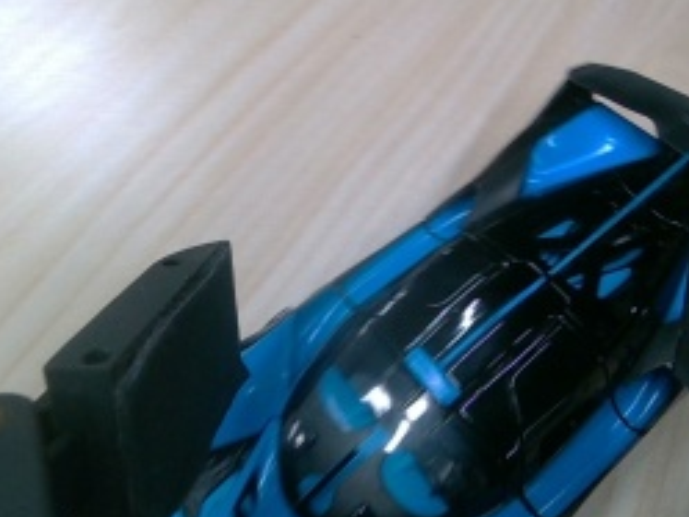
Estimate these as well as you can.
Q: Camera distance of the car @ 477,377? Use centimeters. Answer in a sentence.
A: The camera sees the car @ 477,377 at a depth of 11.4 centimetres.
Q: distance from camera to the point at 535,355? Use centimeters. Answer in a sentence.
A: From the viewpoint of this photo, the point at 535,355 is 11.5 centimetres away.
Q: From where the camera sits, does the point at 554,211 lie nearer than the point at 128,460?
A: No
Q: Report the depth difference of the point at 438,416 with respect to the point at 123,405. Use centimeters. Answer in a sentence.
A: Along the optical axis, the point at 438,416 is offset behind the point at 123,405 by 4.7 centimetres.
Q: I'm wondering how far the point at 322,311 is from the car @ 477,377. Use centimeters. Tell me briefly.
A: The car @ 477,377 and the point at 322,311 are 3.3 centimetres apart.
